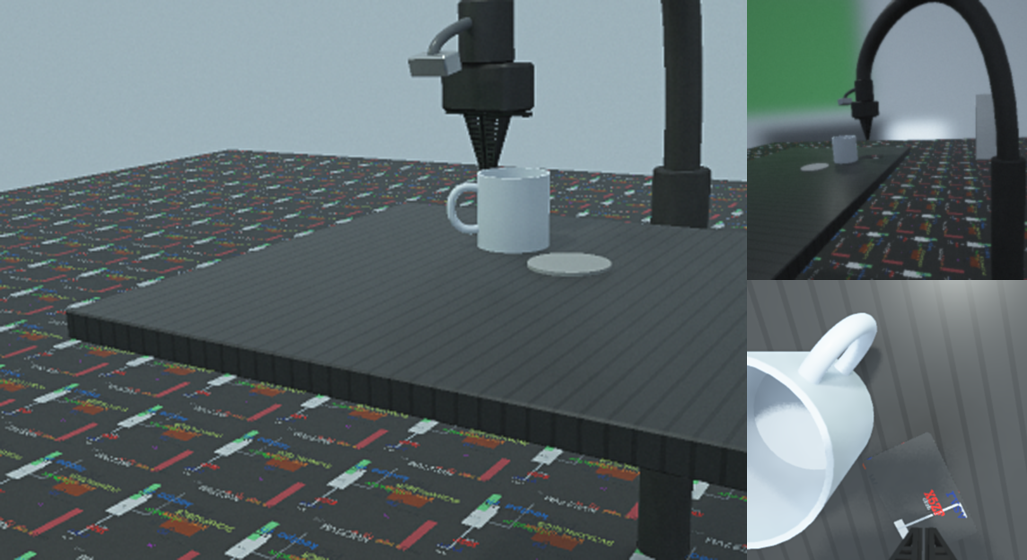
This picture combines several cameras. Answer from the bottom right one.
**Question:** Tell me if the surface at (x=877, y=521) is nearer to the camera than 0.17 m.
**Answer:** no

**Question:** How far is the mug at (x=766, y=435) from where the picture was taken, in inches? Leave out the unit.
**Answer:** 8.6

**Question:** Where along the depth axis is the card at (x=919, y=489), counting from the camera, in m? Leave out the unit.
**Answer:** 0.213

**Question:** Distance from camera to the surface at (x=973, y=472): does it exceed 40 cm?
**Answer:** no

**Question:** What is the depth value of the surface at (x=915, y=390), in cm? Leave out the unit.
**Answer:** 19.9

